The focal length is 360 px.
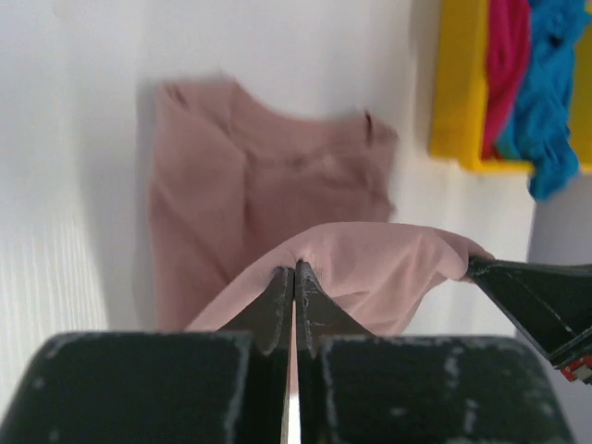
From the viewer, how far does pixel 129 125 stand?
0.726ft

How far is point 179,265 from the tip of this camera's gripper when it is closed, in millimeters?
130

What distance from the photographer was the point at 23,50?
0.608 ft

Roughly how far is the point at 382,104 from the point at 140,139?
0.23 m

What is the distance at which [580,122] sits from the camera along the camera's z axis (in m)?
0.50

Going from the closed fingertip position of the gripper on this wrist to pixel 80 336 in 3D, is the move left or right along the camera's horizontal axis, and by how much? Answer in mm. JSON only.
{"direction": "left", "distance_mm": 18}

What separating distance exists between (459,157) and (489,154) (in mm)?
63

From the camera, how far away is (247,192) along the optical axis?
0.28 metres

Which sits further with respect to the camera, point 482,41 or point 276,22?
point 482,41

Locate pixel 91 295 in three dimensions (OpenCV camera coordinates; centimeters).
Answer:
(-13.1, 4.6, 22.5)

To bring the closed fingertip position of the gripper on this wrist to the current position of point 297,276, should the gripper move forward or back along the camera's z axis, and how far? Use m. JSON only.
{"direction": "back", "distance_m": 0.028}

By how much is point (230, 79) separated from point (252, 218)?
4.08 inches

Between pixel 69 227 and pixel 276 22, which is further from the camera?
pixel 276 22

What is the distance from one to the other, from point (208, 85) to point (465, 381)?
9.90 inches

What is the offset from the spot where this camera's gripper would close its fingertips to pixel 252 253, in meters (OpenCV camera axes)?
(-0.033, 0.007, 0.133)

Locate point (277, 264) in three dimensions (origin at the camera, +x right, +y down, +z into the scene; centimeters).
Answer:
(-0.7, 1.6, 14.1)

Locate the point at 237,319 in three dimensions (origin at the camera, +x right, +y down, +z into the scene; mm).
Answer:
(-14, 23, 85)

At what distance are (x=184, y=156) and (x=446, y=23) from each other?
1.016ft

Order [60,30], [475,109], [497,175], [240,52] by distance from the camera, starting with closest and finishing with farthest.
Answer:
[60,30] → [240,52] → [475,109] → [497,175]

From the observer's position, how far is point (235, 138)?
265mm

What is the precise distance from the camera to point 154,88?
0.23 metres

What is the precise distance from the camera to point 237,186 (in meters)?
0.27

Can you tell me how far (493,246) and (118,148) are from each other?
527 mm

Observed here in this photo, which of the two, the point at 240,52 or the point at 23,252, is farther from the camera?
the point at 240,52

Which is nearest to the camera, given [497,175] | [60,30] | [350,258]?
[350,258]

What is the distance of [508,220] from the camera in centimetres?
55.5

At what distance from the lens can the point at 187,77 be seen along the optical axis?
0.23 m
